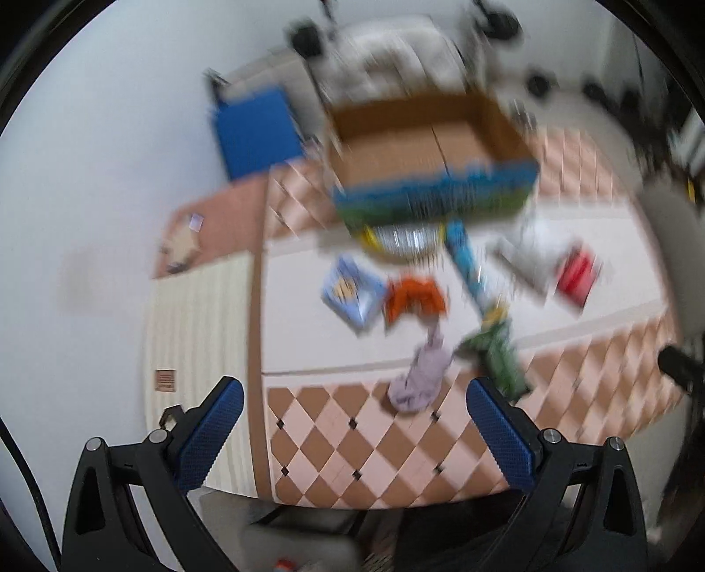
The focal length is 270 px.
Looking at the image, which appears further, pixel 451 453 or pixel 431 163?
pixel 431 163

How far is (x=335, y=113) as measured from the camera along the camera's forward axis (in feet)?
1.375

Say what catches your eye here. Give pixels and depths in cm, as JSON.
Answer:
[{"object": "striped mat", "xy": [194, 335], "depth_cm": 41.3}, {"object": "long blue tube", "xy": [467, 264], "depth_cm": 34.6}, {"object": "red pack", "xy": [577, 273], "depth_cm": 28.7}, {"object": "green pack", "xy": [500, 357], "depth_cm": 27.8}, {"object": "orange pack", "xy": [414, 299], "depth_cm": 33.5}, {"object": "light blue pack", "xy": [350, 291], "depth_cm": 34.5}]

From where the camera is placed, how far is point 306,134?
947 mm

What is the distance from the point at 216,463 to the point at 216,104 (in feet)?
3.839

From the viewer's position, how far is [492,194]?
32.1 cm

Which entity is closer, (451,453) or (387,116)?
(451,453)

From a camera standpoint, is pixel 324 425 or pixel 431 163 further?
pixel 431 163

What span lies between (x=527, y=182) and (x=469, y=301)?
0.194 metres

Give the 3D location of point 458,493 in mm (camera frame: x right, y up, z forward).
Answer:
(131, -246, 261)

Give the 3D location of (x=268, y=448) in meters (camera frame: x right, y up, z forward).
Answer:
(-0.125, -0.209, 0.329)

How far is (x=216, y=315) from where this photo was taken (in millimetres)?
416

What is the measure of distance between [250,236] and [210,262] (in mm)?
96

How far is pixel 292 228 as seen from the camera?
44.0cm

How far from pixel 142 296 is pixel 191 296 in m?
0.178

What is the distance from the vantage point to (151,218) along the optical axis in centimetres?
50.9

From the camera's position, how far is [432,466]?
0.282 m

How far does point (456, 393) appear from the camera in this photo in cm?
30.7
